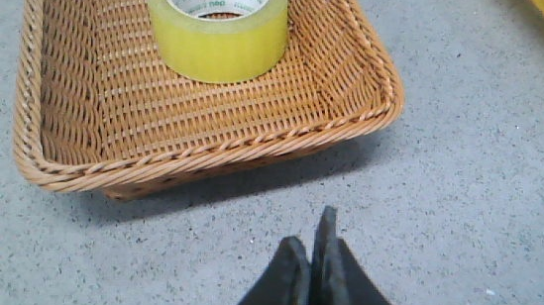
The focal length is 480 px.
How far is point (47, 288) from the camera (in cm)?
29.9
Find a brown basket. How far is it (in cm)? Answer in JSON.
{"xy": [109, 120], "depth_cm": 36.6}
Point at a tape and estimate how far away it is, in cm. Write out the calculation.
Pixel: (210, 50)
Edges: (151, 17), (286, 17)
Size in the image = 286 − 151 = 135 px
Physical size ≈ 10.2 cm
Depth = focal length × physical size ÷ size in the image = 480 × 10.2 ÷ 135 = 36.3 cm
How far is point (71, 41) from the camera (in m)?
0.38
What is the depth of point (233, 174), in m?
0.36
